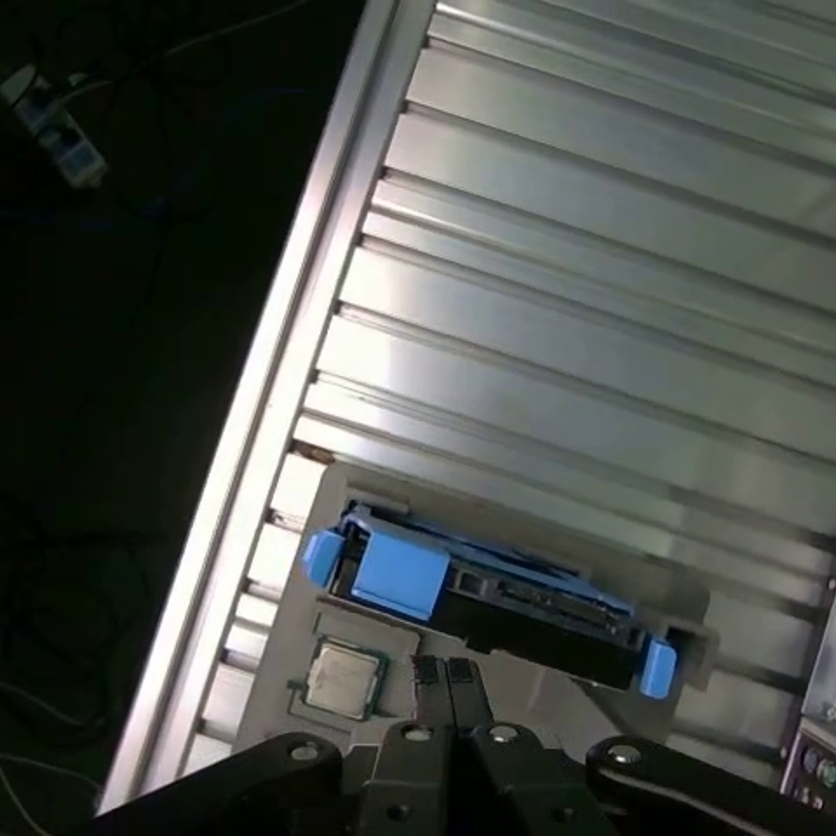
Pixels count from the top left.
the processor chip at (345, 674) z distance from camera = 14 in
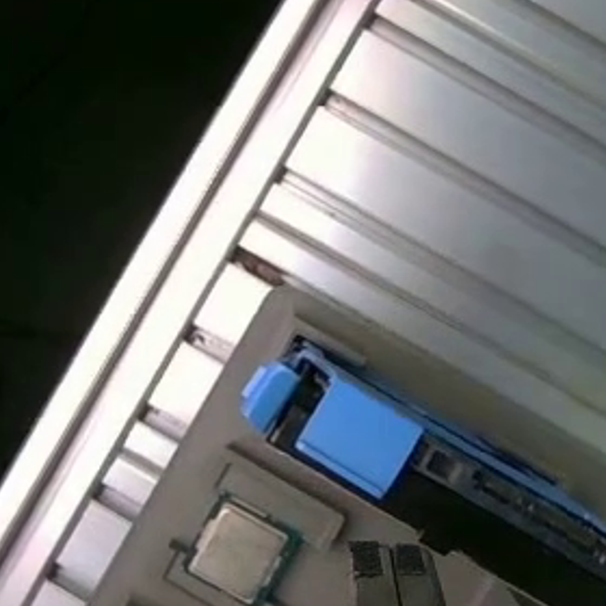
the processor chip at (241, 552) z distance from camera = 14 in
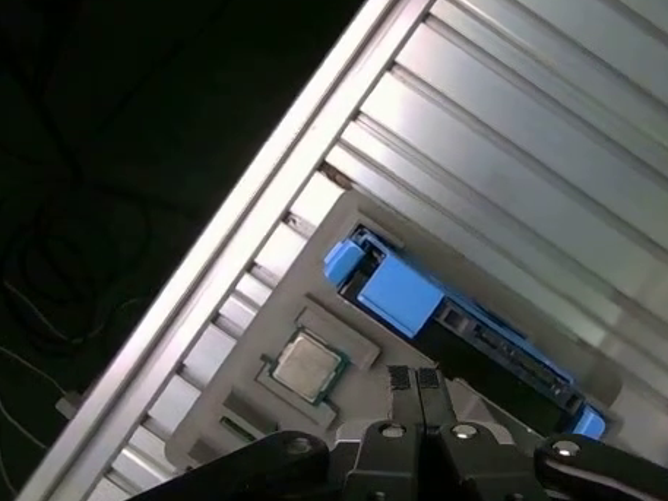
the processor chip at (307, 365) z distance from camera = 14 in
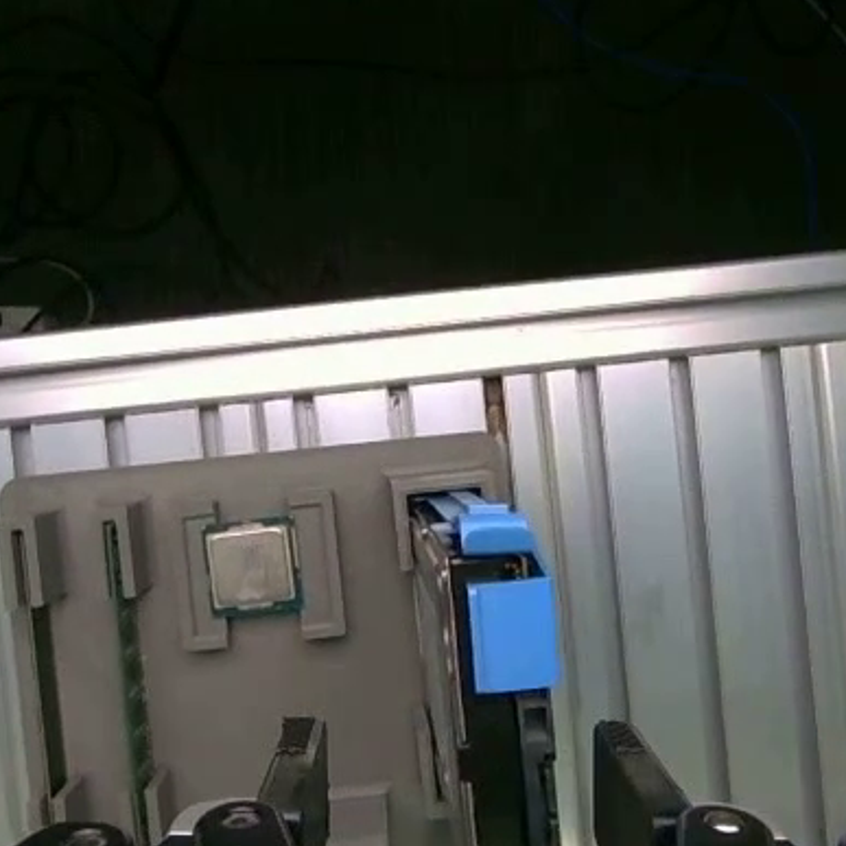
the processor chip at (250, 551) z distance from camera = 14 in
